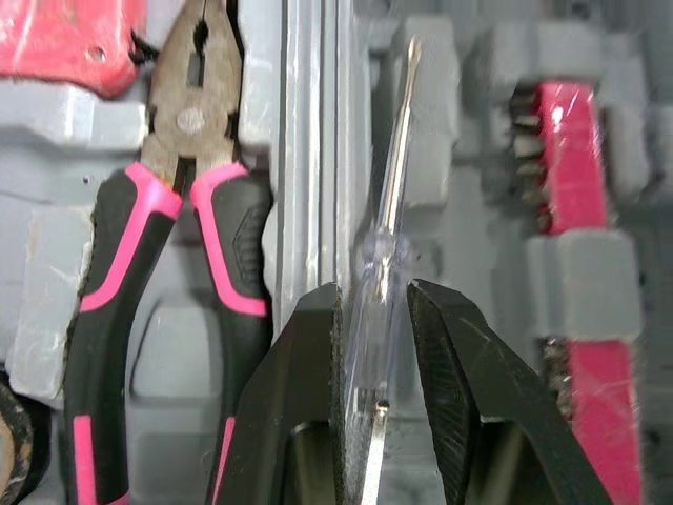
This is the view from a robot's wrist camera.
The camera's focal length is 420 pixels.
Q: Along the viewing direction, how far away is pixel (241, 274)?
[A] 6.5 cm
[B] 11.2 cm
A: B
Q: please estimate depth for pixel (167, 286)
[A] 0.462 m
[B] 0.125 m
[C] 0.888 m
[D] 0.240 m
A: B
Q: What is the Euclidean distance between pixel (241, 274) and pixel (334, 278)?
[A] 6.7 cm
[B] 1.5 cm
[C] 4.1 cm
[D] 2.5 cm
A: D
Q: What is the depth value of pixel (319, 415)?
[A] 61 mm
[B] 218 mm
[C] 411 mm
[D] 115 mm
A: A
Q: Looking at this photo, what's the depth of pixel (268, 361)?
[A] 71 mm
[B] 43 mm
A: A
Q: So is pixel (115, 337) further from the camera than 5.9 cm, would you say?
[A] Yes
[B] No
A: A
